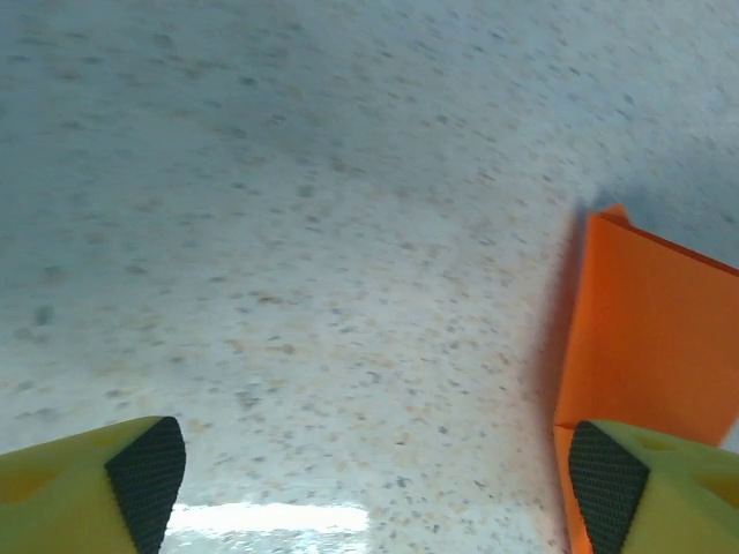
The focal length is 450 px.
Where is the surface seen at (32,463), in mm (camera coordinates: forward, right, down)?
(72, -54, 30)

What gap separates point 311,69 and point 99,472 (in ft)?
0.432

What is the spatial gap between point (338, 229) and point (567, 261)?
114mm

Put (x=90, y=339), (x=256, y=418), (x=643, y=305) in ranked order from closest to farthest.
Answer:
(x=90, y=339) < (x=256, y=418) < (x=643, y=305)

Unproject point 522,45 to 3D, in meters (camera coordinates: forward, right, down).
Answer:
(0.188, 0.065, -0.098)

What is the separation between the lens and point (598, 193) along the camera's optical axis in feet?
0.702

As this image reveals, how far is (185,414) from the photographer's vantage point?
0.142 meters

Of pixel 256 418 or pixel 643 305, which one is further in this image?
pixel 643 305

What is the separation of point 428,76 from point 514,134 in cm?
4.6

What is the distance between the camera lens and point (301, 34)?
0.149 metres

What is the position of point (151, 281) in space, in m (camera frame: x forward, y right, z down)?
(0.135, -0.066, 0.001)

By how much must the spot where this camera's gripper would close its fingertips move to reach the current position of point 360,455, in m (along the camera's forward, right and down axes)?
(0.076, -0.005, 0.033)

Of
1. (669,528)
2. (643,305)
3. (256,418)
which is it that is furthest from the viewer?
(643,305)

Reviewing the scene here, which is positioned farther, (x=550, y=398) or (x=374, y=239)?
(x=550, y=398)

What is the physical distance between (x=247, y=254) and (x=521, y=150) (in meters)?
0.123

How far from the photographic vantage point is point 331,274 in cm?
16.0

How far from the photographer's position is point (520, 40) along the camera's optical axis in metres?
0.188

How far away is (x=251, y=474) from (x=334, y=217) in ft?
0.304

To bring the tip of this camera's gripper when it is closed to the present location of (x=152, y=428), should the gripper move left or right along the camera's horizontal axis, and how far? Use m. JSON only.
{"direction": "left", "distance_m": 0.043}

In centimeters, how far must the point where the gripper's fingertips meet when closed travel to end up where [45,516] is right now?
5.6

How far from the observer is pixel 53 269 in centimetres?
12.5

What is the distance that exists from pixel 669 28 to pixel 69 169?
0.906 ft

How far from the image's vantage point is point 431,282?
17.7 centimetres

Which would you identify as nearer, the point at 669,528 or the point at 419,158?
the point at 669,528

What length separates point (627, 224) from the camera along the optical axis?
0.679 ft

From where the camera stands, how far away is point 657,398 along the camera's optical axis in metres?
0.182

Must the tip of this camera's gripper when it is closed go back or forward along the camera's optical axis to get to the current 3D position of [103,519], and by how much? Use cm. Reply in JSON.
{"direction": "back", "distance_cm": 2.1}
